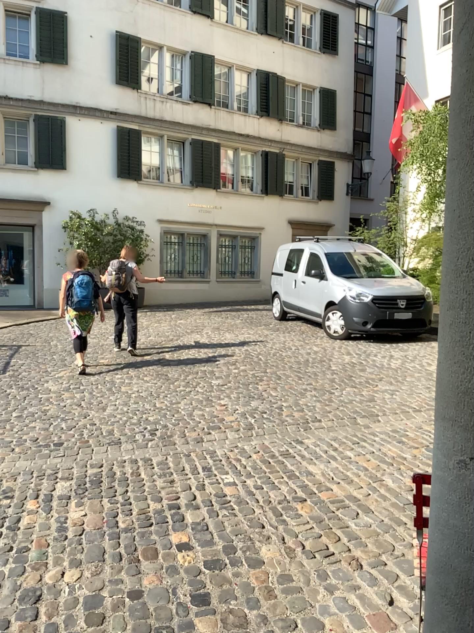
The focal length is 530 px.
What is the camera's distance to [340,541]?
2.70 meters

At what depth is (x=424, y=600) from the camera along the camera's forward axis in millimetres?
1220

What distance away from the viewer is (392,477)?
3488mm

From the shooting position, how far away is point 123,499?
324cm

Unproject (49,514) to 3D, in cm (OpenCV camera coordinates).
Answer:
(-109, 115, 306)

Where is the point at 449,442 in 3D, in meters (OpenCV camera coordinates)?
(0.46, 0.28, 1.14)

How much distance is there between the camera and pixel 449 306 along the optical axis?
1.13m

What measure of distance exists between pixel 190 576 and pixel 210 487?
3.22 ft

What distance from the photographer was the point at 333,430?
176 inches

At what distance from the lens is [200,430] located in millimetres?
4512

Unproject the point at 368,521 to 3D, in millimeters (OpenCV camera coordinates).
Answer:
(710, 1130, 2889)

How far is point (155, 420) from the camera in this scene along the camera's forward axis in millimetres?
4742

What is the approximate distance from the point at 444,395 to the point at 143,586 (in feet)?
5.96

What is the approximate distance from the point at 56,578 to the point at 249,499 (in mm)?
1204

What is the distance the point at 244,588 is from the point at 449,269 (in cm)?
183

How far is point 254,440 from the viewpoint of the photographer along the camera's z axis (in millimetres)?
4273
